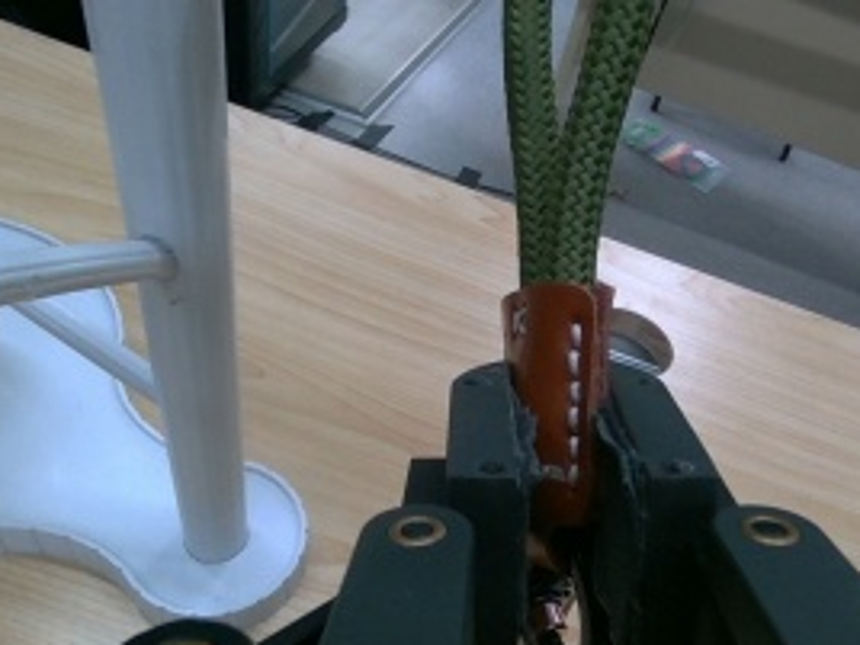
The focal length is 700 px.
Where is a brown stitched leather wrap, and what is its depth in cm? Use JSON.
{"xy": [556, 312], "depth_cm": 9.0}
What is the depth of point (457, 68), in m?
1.992
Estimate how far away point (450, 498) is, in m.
0.076
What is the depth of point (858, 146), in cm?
127.2
